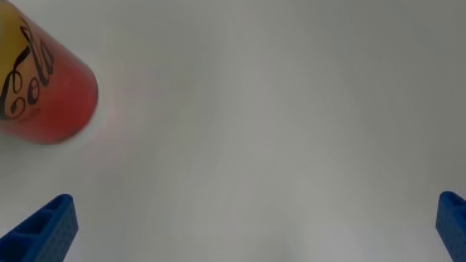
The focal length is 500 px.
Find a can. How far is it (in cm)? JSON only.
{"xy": [6, 68], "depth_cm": 24.3}
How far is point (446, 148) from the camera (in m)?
0.33
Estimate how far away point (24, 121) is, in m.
0.28
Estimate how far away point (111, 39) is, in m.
0.37
